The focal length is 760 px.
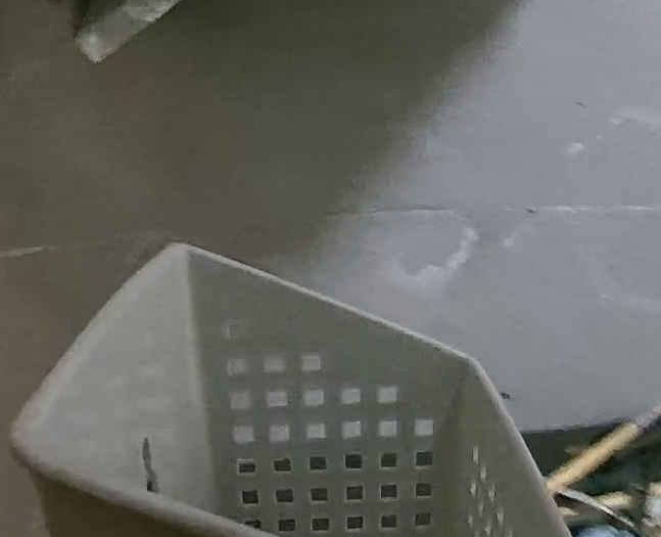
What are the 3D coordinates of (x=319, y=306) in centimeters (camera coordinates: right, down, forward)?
(-0.3, 0.9, 19.2)

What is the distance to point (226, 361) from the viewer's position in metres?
0.192

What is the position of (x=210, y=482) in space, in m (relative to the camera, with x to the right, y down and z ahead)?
(-0.032, 0.056, 0.194)

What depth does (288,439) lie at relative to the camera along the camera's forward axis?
0.196 m

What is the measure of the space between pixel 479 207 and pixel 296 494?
25.7 cm

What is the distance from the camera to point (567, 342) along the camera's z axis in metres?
0.445

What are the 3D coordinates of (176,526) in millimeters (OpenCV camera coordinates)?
(-19, 30, 86)

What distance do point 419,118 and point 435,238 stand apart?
0.067m

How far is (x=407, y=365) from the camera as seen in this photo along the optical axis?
19.3 centimetres

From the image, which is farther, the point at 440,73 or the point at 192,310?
the point at 440,73

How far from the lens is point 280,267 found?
41.2 cm

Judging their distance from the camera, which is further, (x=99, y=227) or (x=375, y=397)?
(x=99, y=227)

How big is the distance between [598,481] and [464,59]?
0.762ft

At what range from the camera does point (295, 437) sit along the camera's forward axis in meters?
0.196

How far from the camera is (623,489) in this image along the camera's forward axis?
35.7 cm

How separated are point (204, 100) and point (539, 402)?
0.861 ft

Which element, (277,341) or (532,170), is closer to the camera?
(277,341)

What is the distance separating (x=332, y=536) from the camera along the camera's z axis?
19.9 cm

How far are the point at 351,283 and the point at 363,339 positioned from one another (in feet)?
0.745

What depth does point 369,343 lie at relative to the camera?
193mm

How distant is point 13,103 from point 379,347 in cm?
27.3
